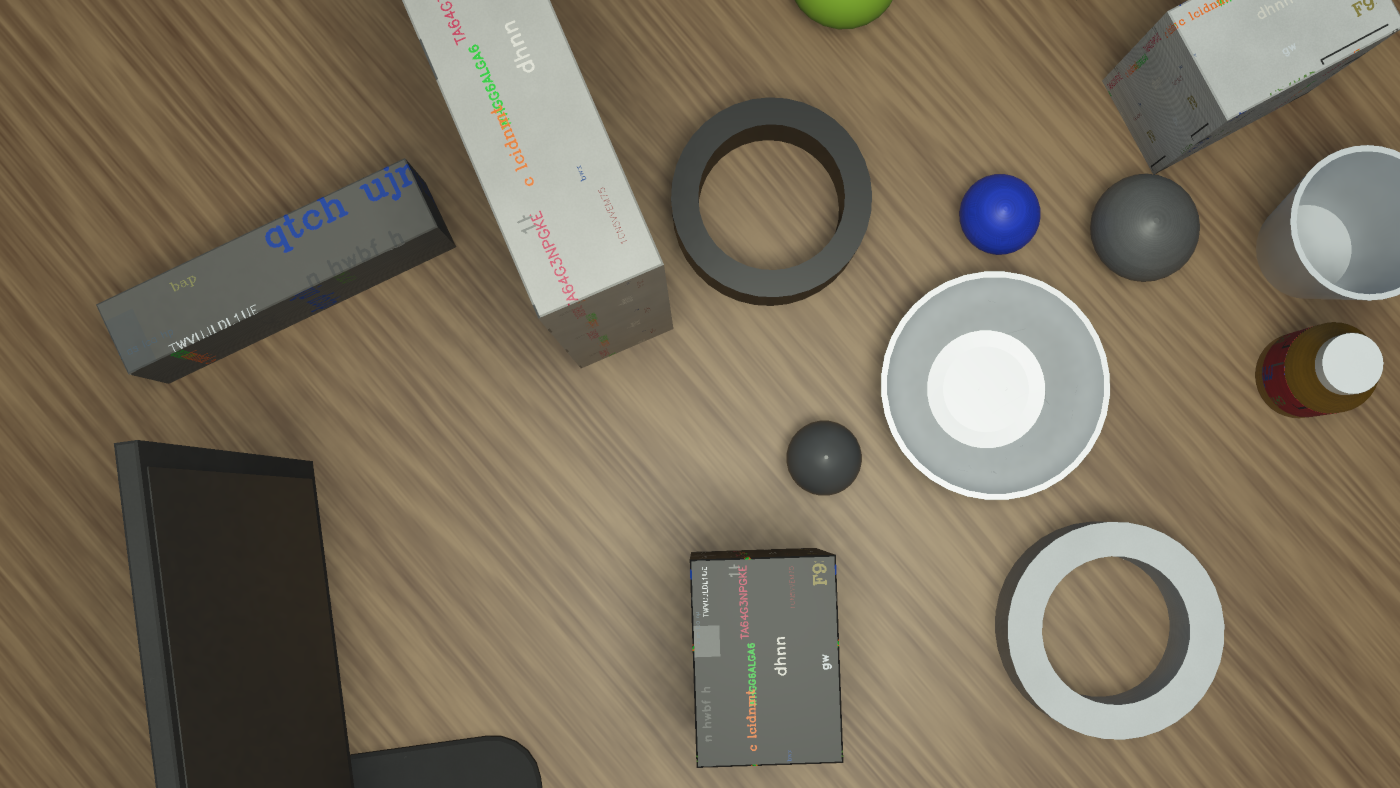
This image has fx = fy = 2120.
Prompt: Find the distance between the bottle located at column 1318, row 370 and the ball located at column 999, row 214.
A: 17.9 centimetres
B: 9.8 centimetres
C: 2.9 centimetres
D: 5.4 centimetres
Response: A

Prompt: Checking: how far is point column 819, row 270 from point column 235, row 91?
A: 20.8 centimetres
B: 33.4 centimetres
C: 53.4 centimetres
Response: B

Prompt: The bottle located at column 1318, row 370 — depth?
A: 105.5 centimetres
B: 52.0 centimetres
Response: A

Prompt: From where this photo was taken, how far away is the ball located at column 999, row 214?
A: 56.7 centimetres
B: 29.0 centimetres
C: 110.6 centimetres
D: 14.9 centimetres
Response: C

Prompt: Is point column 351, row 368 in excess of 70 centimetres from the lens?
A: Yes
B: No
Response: A

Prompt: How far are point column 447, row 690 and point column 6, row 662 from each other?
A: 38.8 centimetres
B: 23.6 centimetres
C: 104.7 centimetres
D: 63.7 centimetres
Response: B

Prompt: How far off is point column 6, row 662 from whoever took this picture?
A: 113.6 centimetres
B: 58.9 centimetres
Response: A

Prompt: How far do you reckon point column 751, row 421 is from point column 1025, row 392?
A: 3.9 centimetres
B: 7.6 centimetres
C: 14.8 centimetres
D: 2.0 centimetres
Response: C

